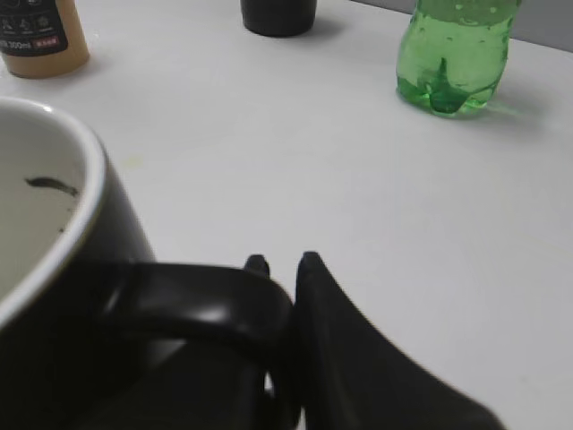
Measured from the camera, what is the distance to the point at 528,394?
0.449 ft

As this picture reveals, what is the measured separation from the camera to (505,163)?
0.733ft

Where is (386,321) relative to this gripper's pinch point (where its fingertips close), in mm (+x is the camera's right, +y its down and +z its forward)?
(35, 18, 34)

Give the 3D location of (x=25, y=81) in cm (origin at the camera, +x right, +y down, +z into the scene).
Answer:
(-16.6, -7.4, 28.0)

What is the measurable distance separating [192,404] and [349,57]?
0.28m

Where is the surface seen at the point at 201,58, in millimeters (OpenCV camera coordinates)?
(-60, -97, 305)

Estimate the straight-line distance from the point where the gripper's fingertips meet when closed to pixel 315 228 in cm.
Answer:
6.9

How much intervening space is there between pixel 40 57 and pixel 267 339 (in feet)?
0.89

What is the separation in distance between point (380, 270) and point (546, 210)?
87mm

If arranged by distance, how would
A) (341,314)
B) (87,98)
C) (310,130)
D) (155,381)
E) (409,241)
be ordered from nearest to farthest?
(155,381)
(341,314)
(409,241)
(310,130)
(87,98)

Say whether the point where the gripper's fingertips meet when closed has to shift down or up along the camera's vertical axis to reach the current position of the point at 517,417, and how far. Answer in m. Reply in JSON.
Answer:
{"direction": "down", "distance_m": 0.040}

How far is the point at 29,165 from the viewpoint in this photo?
0.11 meters

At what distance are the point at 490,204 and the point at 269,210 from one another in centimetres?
10.0

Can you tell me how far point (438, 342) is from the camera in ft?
0.49

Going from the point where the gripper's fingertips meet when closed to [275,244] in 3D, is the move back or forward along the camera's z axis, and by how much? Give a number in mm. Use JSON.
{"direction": "forward", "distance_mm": 60}

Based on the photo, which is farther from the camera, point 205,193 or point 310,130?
point 310,130

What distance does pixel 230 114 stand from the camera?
0.25 m

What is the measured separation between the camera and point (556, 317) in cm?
15.7

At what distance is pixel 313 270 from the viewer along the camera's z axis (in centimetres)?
10.6

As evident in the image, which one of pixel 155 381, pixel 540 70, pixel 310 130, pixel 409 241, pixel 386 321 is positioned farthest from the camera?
pixel 540 70

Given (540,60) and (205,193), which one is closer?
(205,193)

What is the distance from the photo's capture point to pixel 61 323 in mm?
66

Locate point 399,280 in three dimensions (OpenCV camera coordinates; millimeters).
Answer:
(42, 31, 167)

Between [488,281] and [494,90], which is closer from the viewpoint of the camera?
[488,281]

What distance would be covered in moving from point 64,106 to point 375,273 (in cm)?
20.4

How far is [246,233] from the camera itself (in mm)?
185

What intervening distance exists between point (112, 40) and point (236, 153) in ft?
0.55
